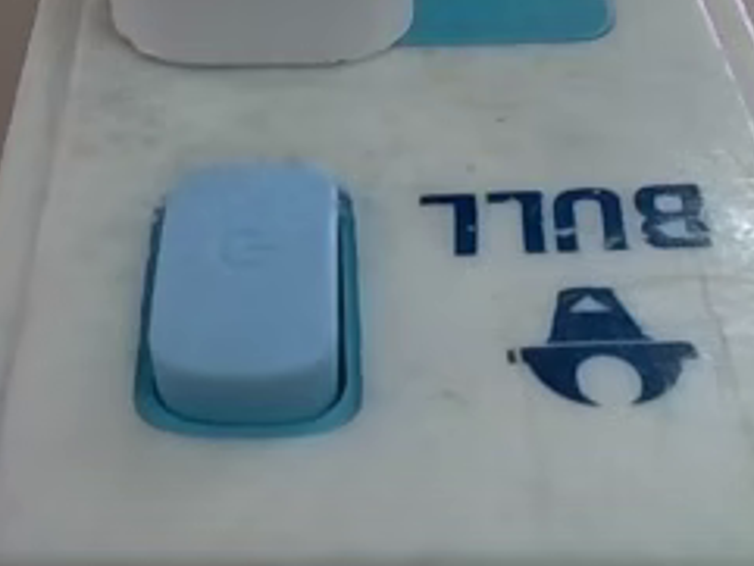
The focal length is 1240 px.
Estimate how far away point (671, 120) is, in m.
0.09
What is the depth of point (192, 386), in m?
0.07
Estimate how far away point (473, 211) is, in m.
0.08
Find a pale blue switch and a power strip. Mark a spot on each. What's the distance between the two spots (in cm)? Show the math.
Pale blue switch: pixel (248, 245), depth ≈ 7.5 cm
Power strip: pixel (630, 505), depth ≈ 6.6 cm
Difference in the image plane ≈ 2.5 cm
Depth difference = 7.5 - 6.6 = 0.9 cm
Total distance = sqrt(difference in the image plane^2 + depth difference^2) = sqrt(2.5^2 + 0.9^2) = 2.7 cm
